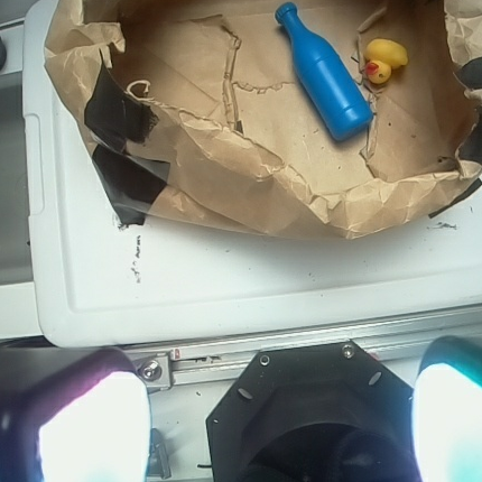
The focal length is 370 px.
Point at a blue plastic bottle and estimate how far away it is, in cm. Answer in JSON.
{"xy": [321, 70], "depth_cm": 27.1}
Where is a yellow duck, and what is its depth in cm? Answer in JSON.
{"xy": [385, 58], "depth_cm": 27.4}
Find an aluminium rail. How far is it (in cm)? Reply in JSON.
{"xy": [397, 342], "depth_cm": 28.1}
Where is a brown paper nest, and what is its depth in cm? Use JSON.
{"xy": [296, 196], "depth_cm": 18.3}
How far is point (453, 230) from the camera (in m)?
0.286
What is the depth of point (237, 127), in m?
0.292
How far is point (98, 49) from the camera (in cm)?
18.5
